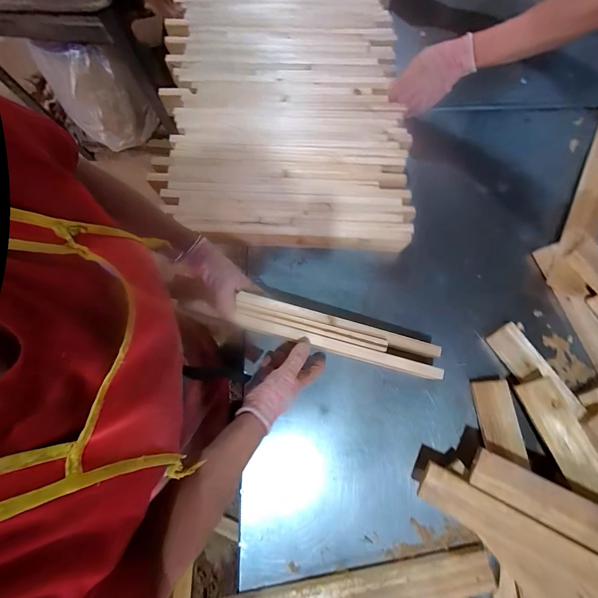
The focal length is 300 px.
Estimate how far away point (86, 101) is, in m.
1.119
